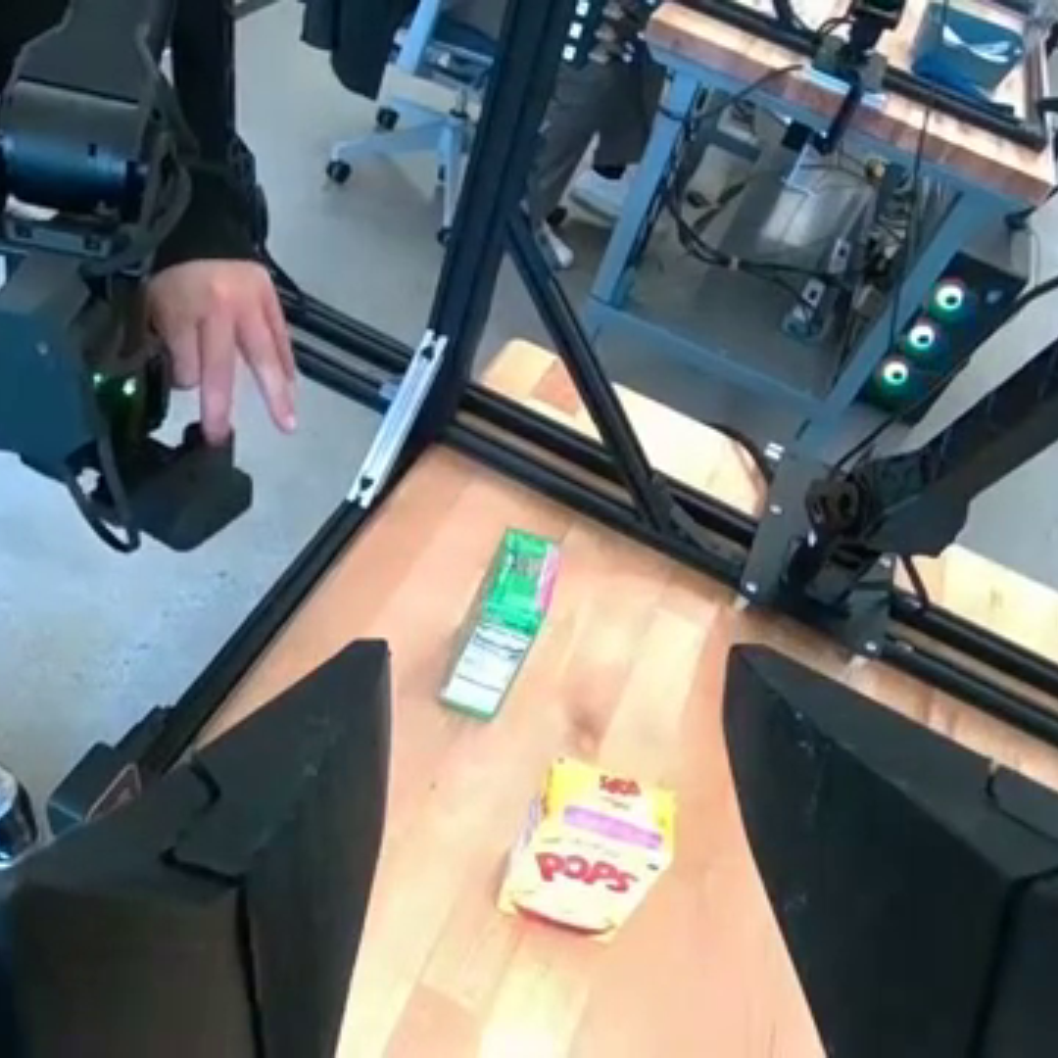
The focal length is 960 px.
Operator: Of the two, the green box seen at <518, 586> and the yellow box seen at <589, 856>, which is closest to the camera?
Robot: The yellow box
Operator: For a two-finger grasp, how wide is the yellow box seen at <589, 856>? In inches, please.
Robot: 3.0 inches
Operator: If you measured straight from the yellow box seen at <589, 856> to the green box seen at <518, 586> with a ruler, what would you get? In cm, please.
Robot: 16.7 centimetres
